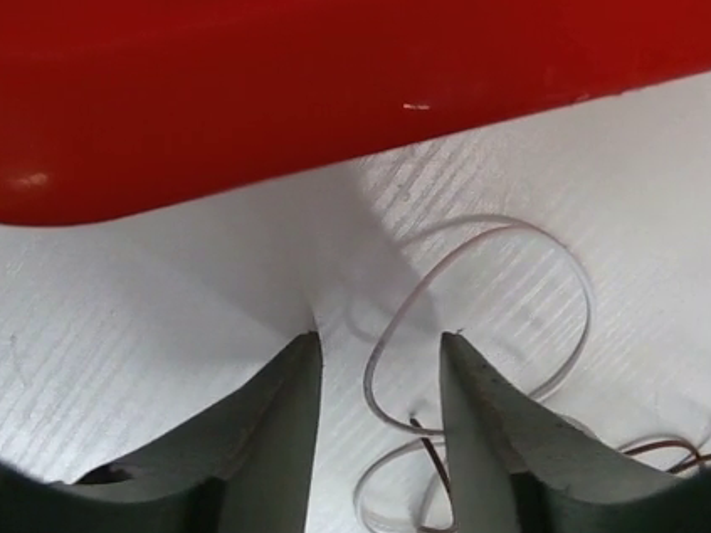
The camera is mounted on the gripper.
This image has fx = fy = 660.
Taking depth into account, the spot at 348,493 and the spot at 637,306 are 9 cm apart.
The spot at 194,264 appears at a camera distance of 14 cm.
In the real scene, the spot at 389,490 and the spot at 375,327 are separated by 5 cm, point to point.
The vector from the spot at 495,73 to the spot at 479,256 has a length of 10 cm.
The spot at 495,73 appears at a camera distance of 5 cm.
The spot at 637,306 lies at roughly 16 cm from the camera.
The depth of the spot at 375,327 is 15 cm.
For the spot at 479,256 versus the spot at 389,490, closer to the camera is the spot at 479,256.
